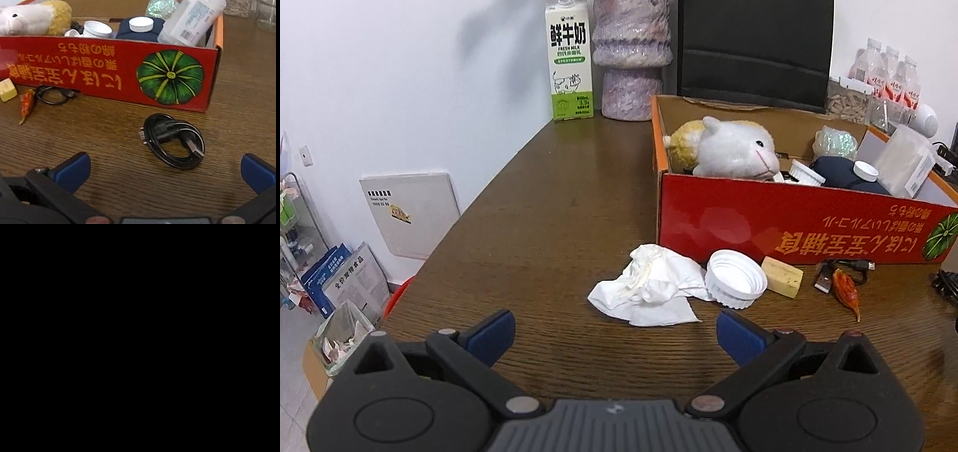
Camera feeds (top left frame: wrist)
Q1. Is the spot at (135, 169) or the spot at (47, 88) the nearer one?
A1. The spot at (135, 169)

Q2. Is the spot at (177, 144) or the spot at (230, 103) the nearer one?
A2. The spot at (177, 144)

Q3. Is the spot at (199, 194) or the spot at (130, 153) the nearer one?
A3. The spot at (199, 194)

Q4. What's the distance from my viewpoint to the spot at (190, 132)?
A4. Roughly 181 mm

